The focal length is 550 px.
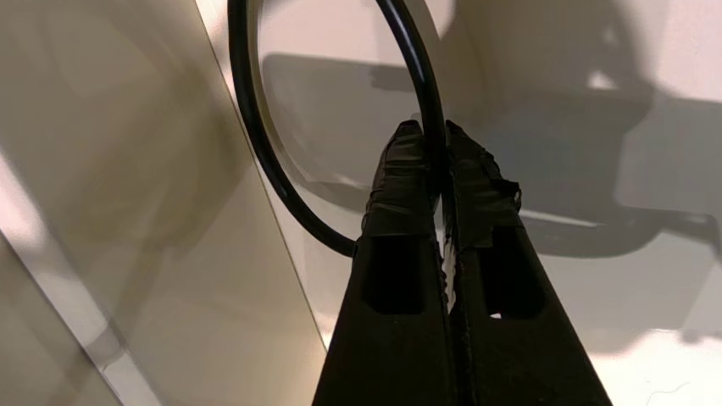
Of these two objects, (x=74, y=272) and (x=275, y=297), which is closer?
(x=74, y=272)

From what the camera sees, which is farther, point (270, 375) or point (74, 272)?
point (270, 375)

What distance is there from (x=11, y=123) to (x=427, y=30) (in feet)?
0.280

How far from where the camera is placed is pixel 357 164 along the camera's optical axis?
15.3cm

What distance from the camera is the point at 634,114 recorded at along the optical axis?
4.82 inches

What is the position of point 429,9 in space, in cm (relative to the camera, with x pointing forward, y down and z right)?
(12.2, -4.4, 1.6)

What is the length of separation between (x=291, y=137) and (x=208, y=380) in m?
0.068

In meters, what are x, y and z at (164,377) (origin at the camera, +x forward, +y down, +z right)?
(0.131, 0.041, -0.045)

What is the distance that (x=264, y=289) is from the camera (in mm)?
170

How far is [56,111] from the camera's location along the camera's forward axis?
0.103 meters

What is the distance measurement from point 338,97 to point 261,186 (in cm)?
4.1

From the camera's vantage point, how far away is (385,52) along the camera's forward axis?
0.131 metres

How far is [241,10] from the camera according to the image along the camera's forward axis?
0.130 metres

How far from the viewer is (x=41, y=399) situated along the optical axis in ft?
0.375

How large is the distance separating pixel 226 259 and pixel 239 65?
0.053 meters

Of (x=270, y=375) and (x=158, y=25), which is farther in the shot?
(x=270, y=375)

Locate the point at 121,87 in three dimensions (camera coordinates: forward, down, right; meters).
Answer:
(0.117, -0.025, -0.051)

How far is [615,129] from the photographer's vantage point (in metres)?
0.126

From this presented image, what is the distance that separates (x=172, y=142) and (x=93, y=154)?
0.076 ft

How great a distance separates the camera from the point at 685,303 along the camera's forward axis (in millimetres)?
149

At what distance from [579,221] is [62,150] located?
0.122 meters
